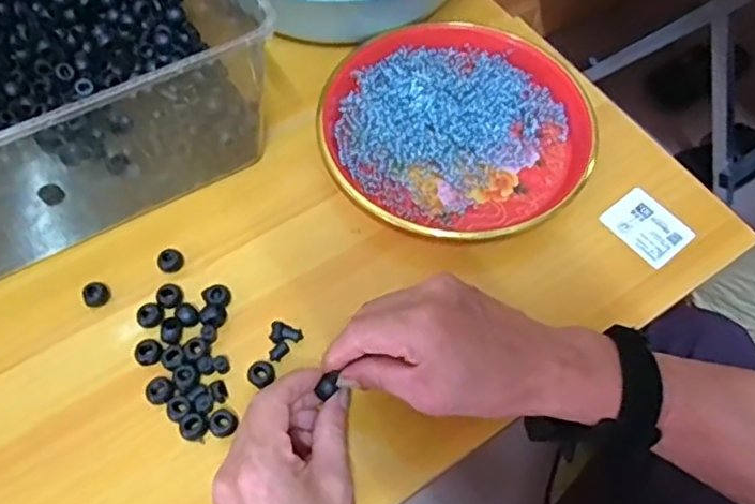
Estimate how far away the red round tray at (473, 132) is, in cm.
53.8
